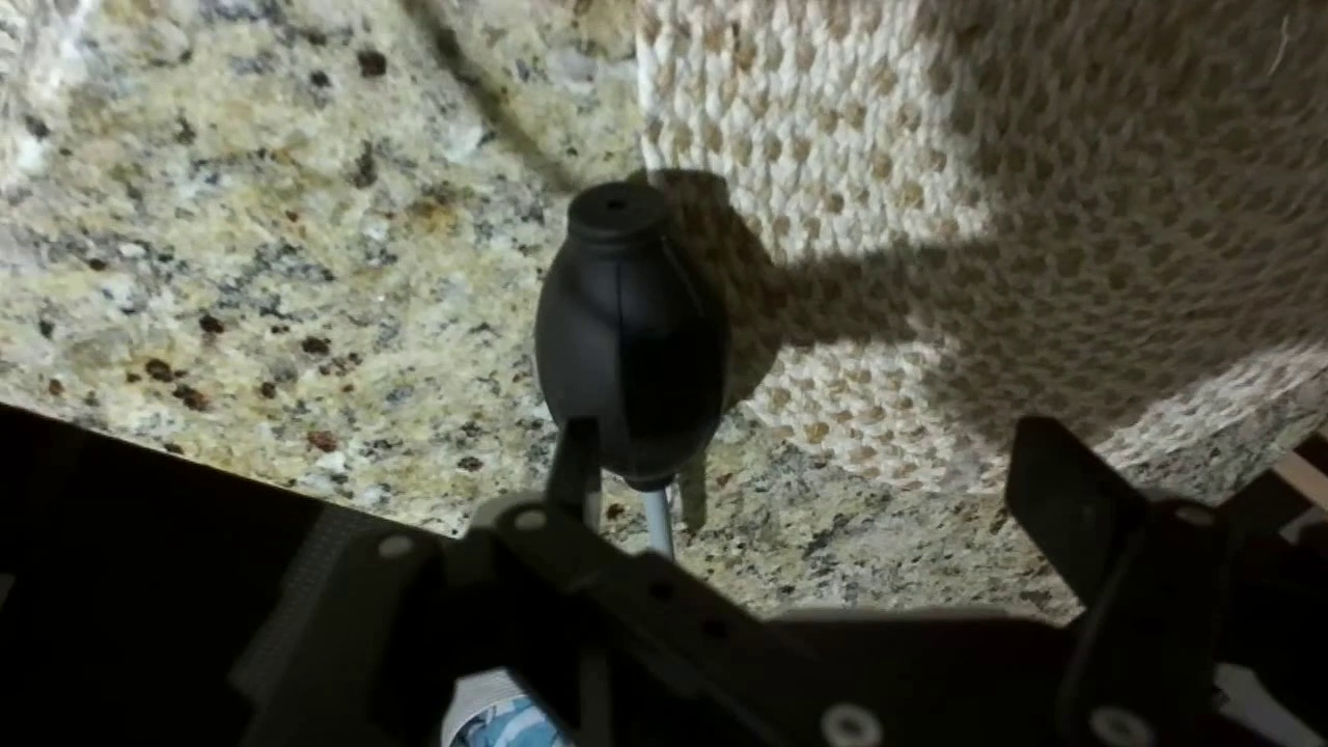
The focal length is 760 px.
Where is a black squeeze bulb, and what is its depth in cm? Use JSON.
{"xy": [629, 317], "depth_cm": 17.9}
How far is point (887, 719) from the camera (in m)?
0.072
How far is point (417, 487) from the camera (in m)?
0.251
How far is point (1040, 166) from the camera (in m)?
0.235
